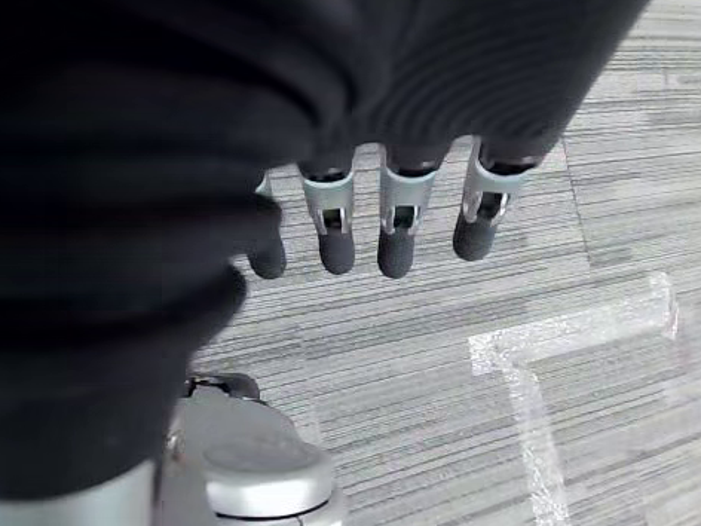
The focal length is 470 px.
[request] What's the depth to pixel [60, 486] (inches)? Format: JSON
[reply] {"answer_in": 3.4}
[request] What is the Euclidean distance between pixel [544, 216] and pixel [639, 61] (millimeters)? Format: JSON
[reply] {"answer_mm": 328}
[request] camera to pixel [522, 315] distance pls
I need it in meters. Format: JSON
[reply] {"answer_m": 0.648}
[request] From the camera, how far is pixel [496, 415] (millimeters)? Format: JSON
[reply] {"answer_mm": 605}
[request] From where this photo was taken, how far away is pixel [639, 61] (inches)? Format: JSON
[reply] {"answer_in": 31.5}
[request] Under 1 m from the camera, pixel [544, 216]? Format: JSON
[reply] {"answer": true}
